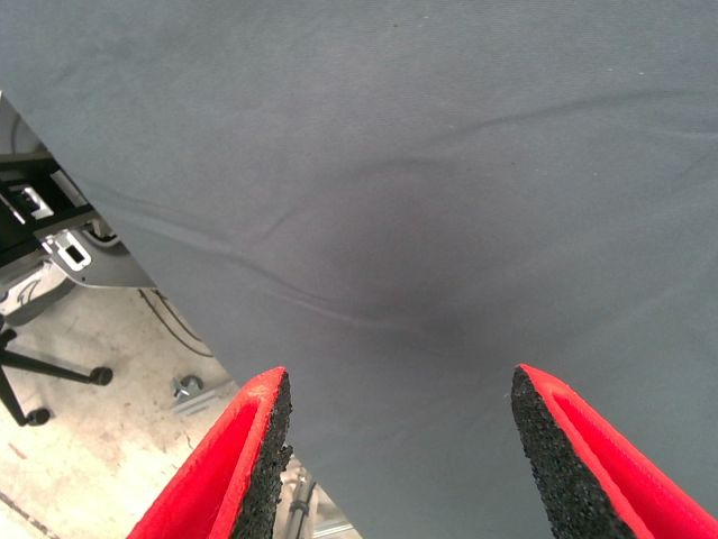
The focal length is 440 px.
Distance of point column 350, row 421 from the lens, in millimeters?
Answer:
approximately 290mm
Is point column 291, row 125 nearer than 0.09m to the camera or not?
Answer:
no
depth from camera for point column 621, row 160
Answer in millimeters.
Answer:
approximately 205mm
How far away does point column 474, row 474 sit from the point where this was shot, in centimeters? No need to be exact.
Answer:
approximately 30cm
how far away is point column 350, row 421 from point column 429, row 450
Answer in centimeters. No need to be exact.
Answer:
approximately 6cm
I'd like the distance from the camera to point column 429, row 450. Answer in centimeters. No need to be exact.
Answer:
approximately 29cm
